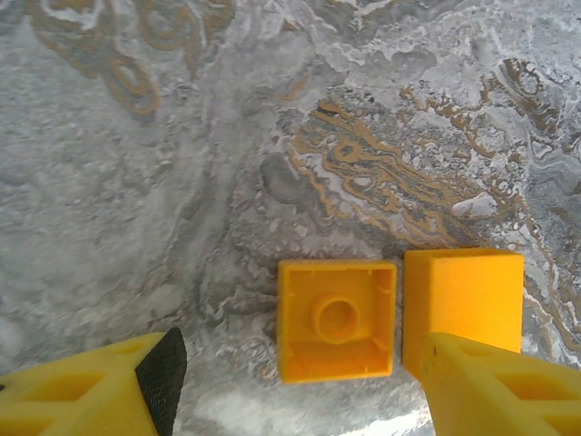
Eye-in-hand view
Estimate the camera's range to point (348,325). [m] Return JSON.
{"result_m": 0.104}
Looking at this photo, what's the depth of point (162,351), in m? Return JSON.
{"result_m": 0.081}
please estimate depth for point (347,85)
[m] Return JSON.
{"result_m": 0.107}
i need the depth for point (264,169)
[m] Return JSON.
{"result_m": 0.104}
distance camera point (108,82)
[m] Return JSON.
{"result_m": 0.094}
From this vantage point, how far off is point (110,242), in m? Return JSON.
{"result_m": 0.096}
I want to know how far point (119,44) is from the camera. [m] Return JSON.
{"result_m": 0.094}
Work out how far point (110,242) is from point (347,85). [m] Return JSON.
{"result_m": 0.081}
